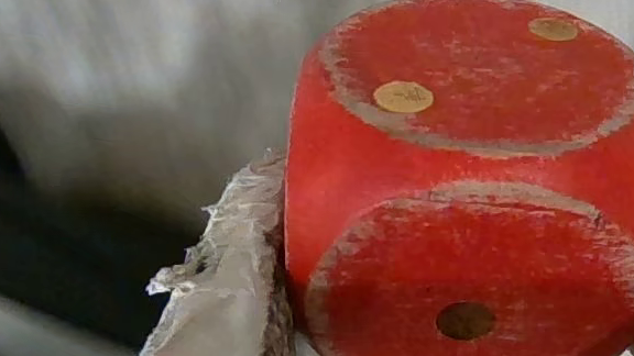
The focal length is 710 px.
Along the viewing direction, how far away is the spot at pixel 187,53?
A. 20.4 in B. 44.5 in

A

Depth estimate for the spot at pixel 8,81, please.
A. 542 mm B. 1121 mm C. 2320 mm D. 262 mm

A

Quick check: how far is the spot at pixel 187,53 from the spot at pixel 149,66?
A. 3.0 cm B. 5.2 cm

A

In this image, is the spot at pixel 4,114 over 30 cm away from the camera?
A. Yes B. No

A

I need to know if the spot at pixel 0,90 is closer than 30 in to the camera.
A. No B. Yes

B

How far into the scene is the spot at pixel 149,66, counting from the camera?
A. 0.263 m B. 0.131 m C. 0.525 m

C

